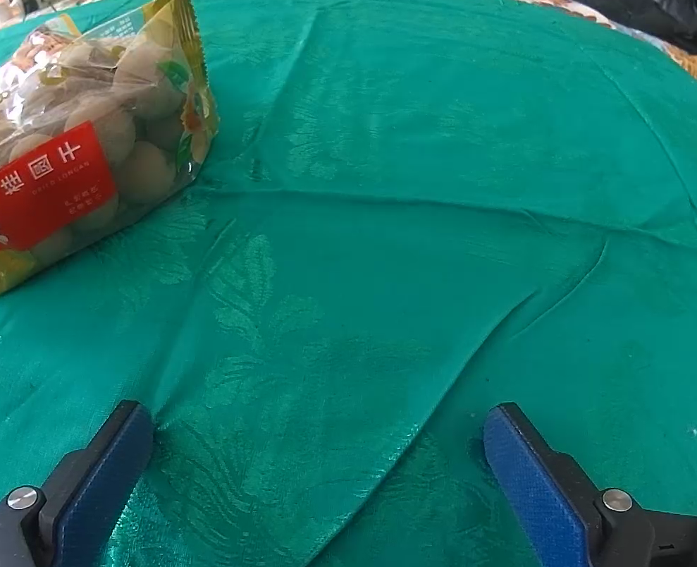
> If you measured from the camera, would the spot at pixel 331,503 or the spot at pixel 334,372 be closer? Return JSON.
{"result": "spot at pixel 331,503"}
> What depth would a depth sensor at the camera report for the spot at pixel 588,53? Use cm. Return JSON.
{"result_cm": 31.1}
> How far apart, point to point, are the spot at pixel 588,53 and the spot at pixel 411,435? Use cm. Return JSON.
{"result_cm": 37.7}
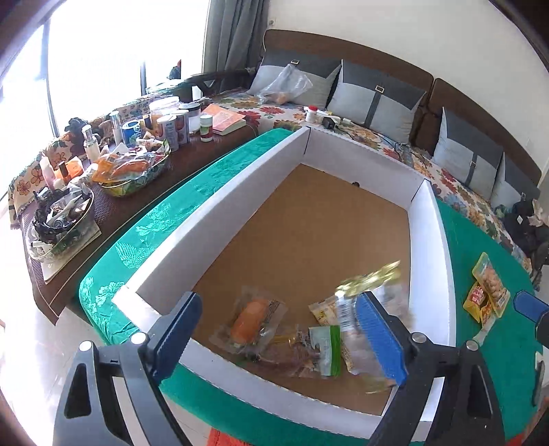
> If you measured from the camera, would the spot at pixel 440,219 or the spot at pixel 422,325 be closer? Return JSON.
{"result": "spot at pixel 422,325"}
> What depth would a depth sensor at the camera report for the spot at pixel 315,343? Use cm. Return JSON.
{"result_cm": 21.3}
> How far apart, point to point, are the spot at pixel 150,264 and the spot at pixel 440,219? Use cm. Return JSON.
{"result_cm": 42.0}
